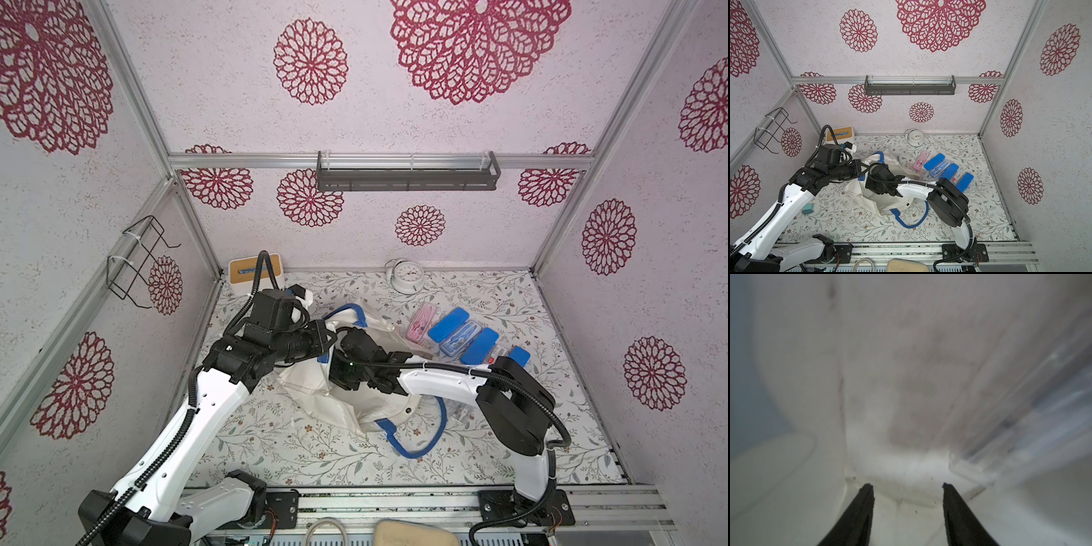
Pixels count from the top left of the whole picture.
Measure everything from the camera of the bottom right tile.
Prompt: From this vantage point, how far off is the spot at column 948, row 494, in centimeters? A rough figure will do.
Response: The camera is 9 centimeters from the spot at column 948, row 494.

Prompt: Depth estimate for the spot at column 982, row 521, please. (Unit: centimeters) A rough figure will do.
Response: Approximately 17 centimeters.

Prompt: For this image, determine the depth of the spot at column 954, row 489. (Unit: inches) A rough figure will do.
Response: 4 inches from the camera.

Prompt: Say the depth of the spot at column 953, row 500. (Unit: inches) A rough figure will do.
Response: The camera is 3 inches from the spot at column 953, row 500.

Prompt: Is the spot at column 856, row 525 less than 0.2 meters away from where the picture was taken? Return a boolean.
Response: True

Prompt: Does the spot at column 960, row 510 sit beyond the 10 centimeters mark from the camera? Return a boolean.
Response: False

